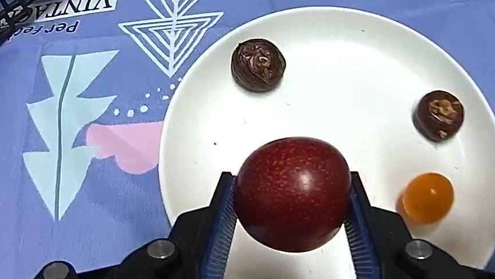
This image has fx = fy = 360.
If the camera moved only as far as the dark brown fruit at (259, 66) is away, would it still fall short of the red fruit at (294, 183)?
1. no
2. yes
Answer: 1
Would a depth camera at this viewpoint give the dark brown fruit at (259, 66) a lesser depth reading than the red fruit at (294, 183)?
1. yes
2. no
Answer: 2
